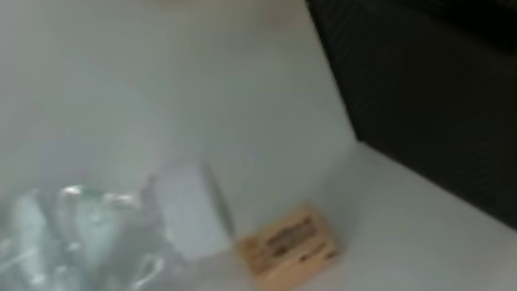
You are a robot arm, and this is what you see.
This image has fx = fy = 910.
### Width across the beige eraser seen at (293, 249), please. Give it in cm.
3.1

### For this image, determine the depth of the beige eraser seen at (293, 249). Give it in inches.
12.6

